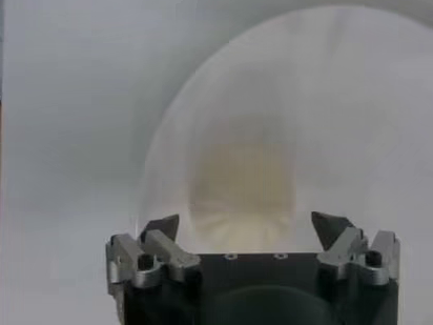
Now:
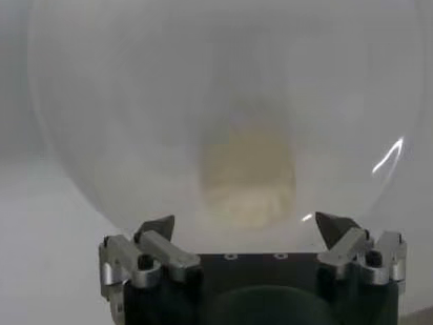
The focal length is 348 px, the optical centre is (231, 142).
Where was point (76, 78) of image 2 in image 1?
[175, 207]
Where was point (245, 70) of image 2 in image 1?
[336, 211]
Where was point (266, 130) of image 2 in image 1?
hidden
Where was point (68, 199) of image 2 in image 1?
hidden
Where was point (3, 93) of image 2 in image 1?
[105, 207]
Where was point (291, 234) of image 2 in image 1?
out of view
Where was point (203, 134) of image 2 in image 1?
hidden
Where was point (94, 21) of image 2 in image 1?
[201, 155]
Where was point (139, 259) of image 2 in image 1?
on the gripper
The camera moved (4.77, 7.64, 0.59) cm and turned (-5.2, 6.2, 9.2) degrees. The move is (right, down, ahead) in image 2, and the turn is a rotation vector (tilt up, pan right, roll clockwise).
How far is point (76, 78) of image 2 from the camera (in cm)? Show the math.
Same point in image 1: (175, 207)
Lens distortion: small
Without the rotation = (175, 207) rotated by (5.2, -6.2, -9.2) degrees = (146, 187)
Shift in y = 187 − 78 = 109 px
Pixels from centre = 187 − 142 = 45 px
Depth = (focal length × move down − pixels from centre × move ahead) ÷ shift = (348 × 7.64 − 45 × 0.59) ÷ 109 = (2658.72 − 26.55) ÷ 109 = 2632.17 ÷ 109 = 24.1 cm
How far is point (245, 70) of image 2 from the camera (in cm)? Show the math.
Same point in image 1: (336, 211)
Lens distortion: small
Without the rotation = (336, 211) rotated by (5.2, -6.2, -9.2) degrees = (302, 163)
Shift in y = 163 − 70 = 93 px
Pixels from centre = 163 − 142 = 21 px
Depth = (focal length × move down − pixels from centre × move ahead) ÷ shift = (348 × 7.64 − 21 × 0.59) ÷ 93 = (2658.72 − 12.39) ÷ 93 = 2646.33 ÷ 93 = 28.5 cm
